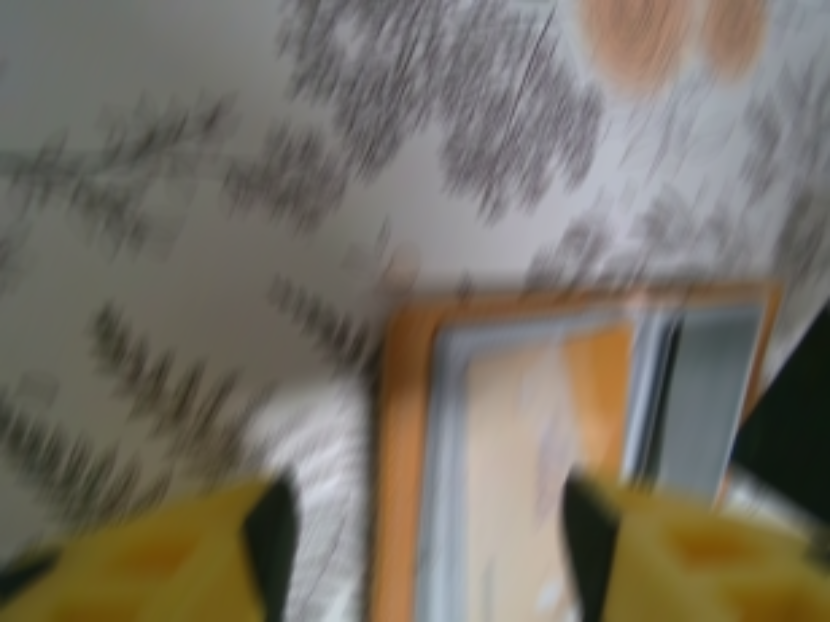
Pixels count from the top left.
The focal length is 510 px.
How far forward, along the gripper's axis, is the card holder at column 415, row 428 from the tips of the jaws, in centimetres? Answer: 2.1
